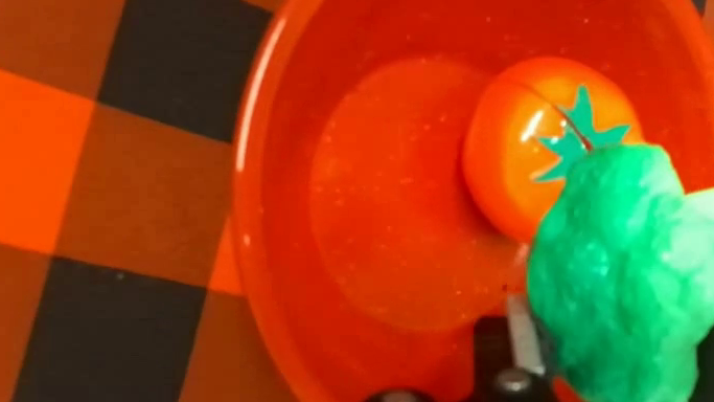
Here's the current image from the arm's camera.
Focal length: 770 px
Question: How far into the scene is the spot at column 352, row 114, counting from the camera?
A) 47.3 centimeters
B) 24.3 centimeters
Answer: B

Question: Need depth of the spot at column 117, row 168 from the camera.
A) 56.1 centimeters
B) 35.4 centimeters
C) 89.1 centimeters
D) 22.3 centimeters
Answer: D

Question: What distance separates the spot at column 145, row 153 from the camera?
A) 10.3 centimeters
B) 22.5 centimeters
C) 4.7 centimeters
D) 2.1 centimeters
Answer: B

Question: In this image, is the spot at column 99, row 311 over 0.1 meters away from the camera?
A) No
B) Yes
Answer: B

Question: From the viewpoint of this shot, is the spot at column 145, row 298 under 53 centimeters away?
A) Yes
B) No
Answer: A

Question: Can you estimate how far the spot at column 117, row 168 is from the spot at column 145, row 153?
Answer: 0.8 centimeters.

